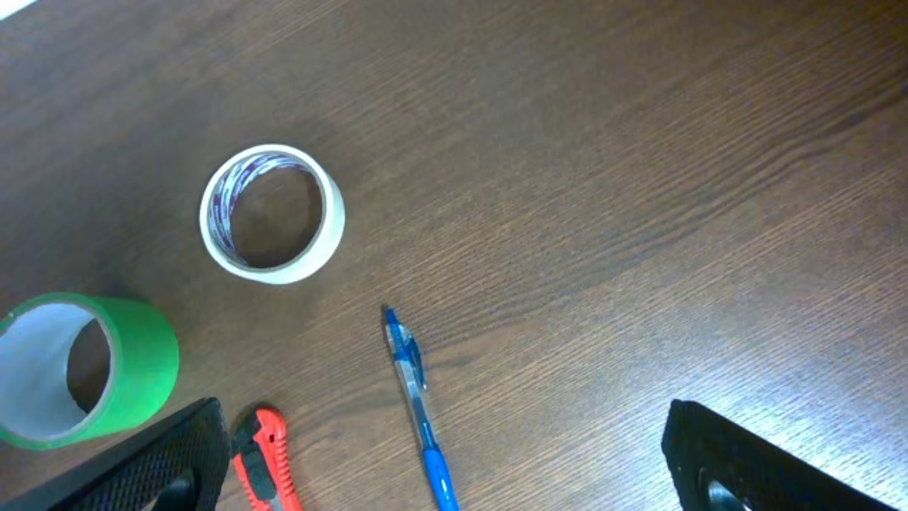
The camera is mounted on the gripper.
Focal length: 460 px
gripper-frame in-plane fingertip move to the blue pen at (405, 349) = Left: 2.9cm / down: 10.5cm.
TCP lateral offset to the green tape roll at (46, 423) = Left: 24.7cm.
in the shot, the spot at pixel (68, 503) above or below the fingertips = Below.
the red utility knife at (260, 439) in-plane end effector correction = Left: 11.9cm / down: 15.3cm.
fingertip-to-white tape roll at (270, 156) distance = 26.8cm.
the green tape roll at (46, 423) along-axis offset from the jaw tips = 13.6cm.
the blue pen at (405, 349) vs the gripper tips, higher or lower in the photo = Higher.
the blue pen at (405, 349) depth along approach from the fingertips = 16.8cm.
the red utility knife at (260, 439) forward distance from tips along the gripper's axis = 14.0cm.
